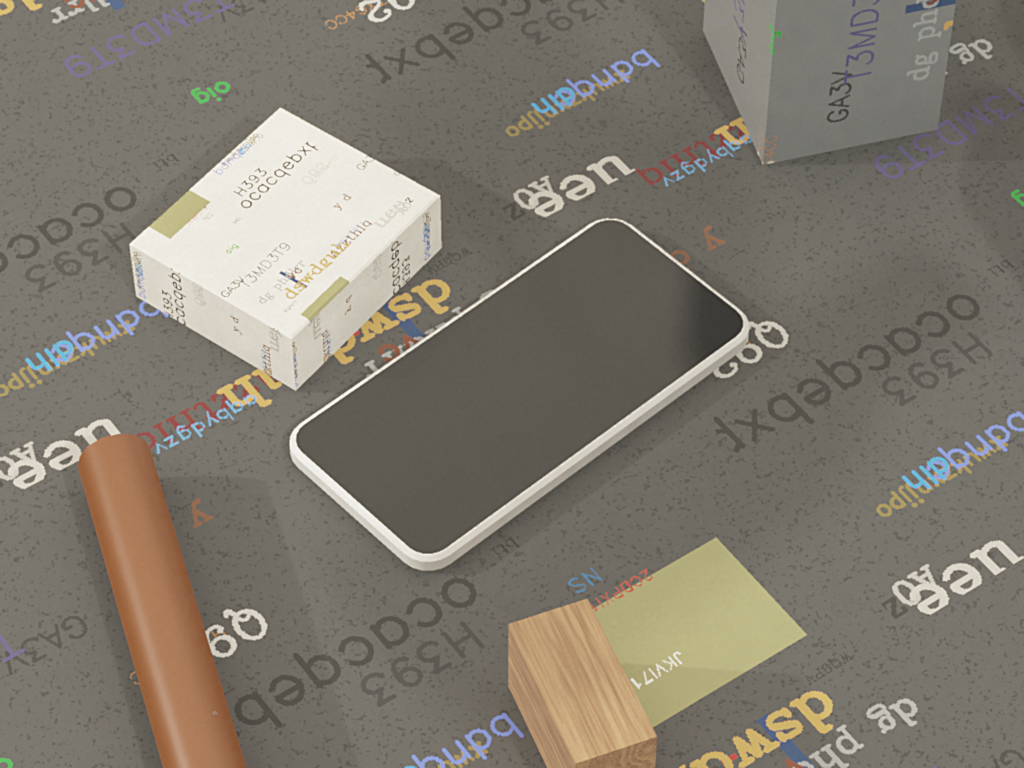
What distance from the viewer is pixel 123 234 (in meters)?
1.20

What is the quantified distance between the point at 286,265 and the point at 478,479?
0.10 metres

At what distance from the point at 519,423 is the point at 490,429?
10 mm

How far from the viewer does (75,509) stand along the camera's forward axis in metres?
1.11

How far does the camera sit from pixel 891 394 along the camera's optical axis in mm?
1148

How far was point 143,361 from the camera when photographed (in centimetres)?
115.7

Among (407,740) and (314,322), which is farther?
(314,322)

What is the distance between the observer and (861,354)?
1.16m

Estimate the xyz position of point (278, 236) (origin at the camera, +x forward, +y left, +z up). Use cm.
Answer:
(115.6, 8.2, 5.2)

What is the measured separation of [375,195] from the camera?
1168 millimetres

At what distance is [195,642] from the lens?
41.41 inches

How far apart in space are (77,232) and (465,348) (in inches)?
6.09

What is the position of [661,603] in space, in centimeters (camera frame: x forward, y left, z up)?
(109.0, -4.9, -7.3)

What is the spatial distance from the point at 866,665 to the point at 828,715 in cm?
2.4

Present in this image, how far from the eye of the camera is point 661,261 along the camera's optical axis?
1.18 metres

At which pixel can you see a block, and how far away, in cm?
(576, 692), 102.6 cm

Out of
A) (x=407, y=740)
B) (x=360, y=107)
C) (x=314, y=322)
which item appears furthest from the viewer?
(x=360, y=107)

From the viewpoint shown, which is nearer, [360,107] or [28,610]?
[28,610]

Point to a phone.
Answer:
(517, 393)
